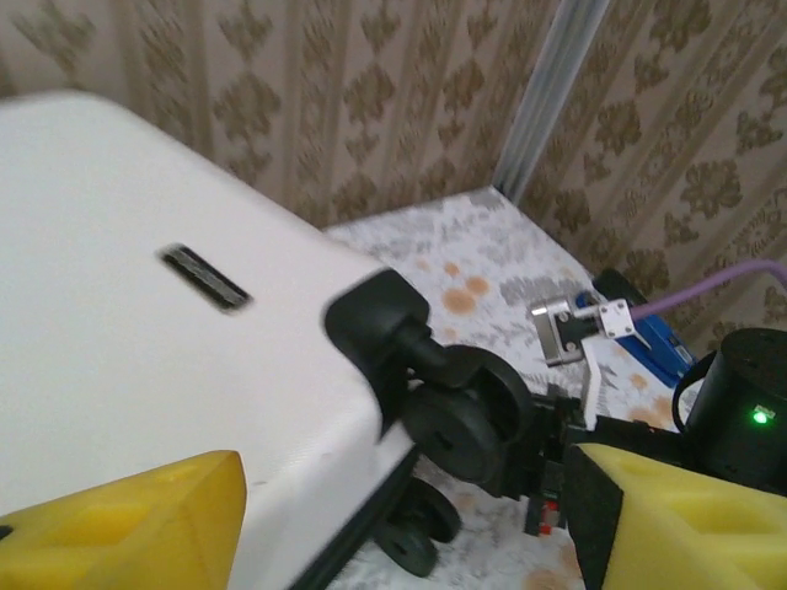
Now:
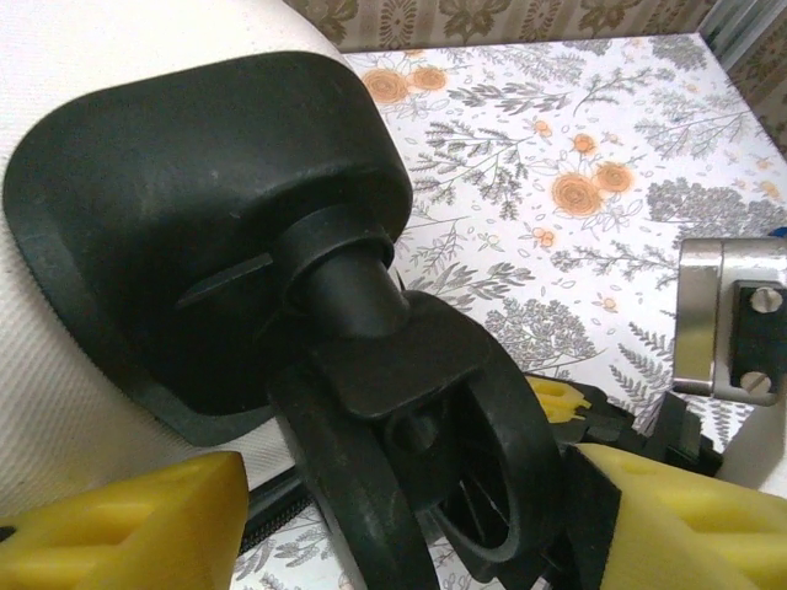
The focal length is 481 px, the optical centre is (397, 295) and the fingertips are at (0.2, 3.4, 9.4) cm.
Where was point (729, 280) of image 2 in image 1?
[551, 315]
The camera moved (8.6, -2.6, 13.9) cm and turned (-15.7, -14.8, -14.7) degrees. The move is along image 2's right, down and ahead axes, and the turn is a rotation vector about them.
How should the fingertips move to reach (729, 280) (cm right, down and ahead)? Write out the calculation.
Match in image 1: (551, 315)
Lens distortion: small
Corrected for the turn = (551, 315) rotated by (15.7, 14.8, 14.7) degrees = (713, 238)
Disparity in y = 238 - 280 = -42 px
Pixels from centre = 238 - 295 = -57 px
Depth = (focal length * move down - pixels from centre * move ahead) / disparity = (481 * (-2.6) - (-57) * 13.9) / (-42) = (-1250.6 - (-792.3)) / (-42) = -458.3 / (-42) = 10.9 cm
Right of the camera = (x - centre x) * depth / focal length = (729 - 397) * 10.9 / 481 = 7.5 cm
Down from the camera = (y - centre y) * depth / focal length = (280 - 295) * 10.9 / 481 = -0.3 cm
Offset = (right, down, depth) - fingertips = (7.5, -0.3, 10.9) - (0.2, 3.4, 9.4) = (7.3, -3.7, 1.5) cm
Between the fingers? no
